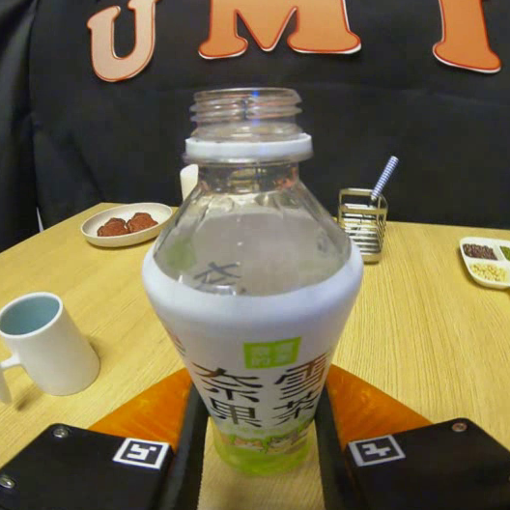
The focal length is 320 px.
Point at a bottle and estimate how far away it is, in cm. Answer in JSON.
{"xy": [254, 263], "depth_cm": 6.9}
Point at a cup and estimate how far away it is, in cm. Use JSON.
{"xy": [52, 350], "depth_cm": 21.3}
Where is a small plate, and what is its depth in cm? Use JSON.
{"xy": [108, 241], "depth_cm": 52.6}
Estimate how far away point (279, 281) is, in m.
0.068
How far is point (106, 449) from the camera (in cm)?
6.2
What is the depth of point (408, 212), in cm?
61.2
